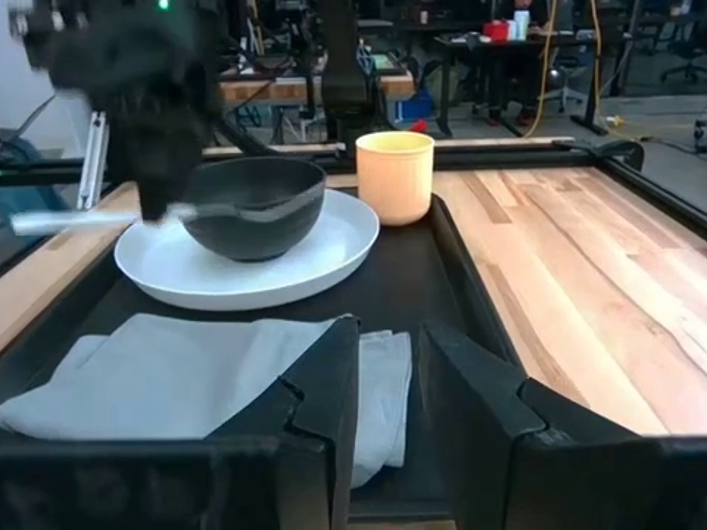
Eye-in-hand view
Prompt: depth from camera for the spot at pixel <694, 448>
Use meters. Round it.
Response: 0.04

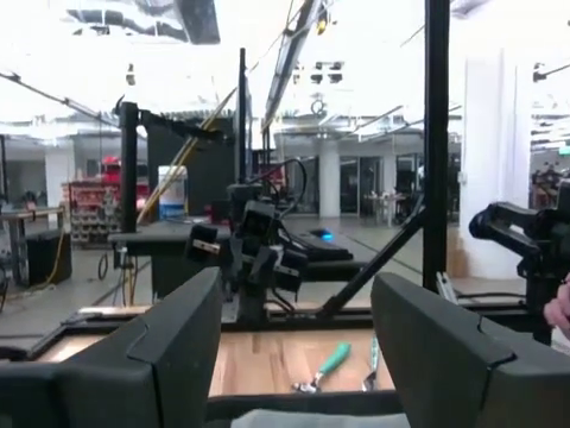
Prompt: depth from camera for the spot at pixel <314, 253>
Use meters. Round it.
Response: 1.20

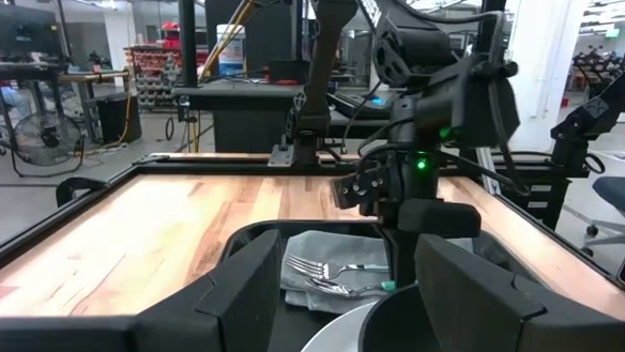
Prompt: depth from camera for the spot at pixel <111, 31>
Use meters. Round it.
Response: 4.96

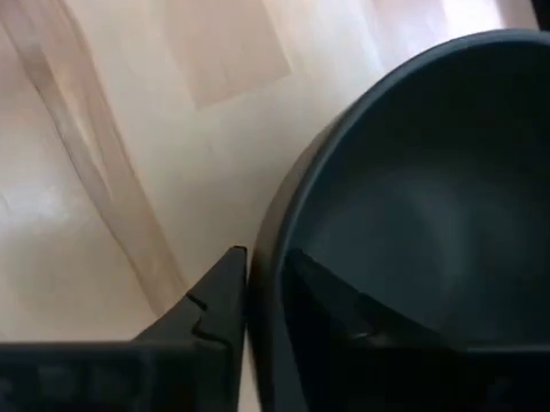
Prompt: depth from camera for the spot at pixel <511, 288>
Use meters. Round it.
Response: 0.17

